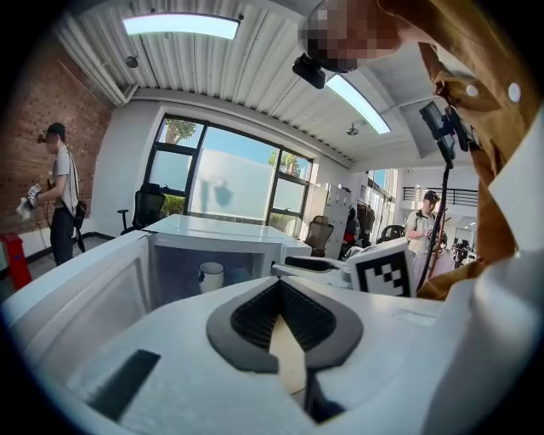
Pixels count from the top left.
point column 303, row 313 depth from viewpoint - 3 in
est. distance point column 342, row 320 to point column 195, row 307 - 3 in
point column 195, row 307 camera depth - 2 in
